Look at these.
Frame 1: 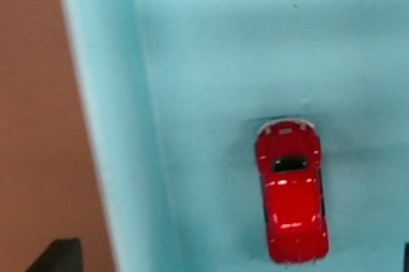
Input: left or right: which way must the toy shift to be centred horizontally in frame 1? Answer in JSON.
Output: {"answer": "left"}
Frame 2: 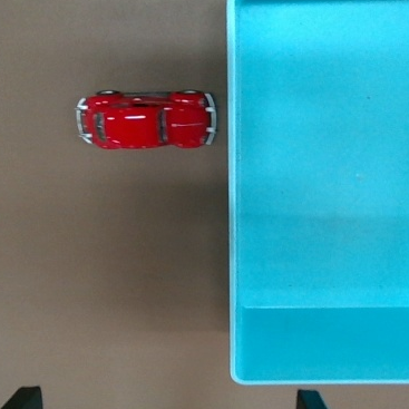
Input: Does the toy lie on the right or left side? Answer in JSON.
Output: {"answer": "left"}
